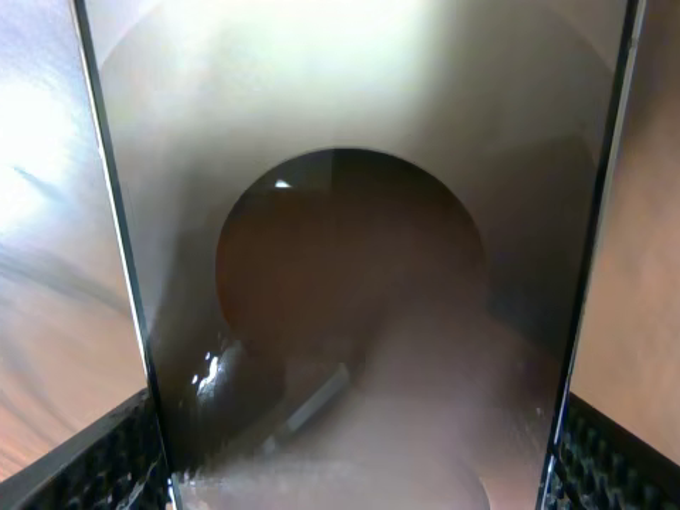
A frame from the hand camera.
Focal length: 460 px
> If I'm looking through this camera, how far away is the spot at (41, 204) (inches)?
Approximately 5.8 inches
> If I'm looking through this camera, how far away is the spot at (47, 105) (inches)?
Approximately 5.0 inches
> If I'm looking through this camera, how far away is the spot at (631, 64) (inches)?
Approximately 5.3 inches
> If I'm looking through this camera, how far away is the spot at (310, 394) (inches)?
Approximately 3.4 inches
